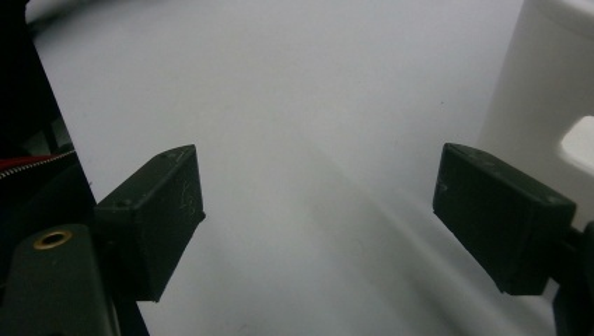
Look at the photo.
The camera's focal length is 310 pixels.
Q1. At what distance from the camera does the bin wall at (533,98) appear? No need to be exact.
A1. 3 inches

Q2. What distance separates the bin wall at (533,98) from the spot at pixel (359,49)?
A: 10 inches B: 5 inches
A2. B

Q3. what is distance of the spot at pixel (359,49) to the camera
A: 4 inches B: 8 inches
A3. B

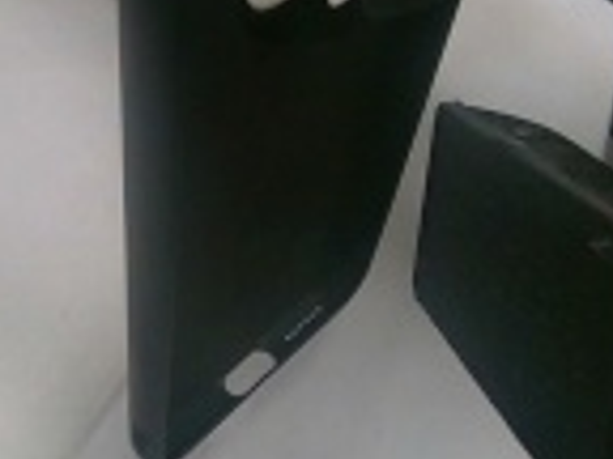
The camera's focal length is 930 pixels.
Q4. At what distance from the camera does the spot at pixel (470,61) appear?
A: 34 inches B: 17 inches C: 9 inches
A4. B

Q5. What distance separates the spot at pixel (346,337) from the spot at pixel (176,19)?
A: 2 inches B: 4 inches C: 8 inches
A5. C

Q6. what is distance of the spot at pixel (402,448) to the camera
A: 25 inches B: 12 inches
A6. B

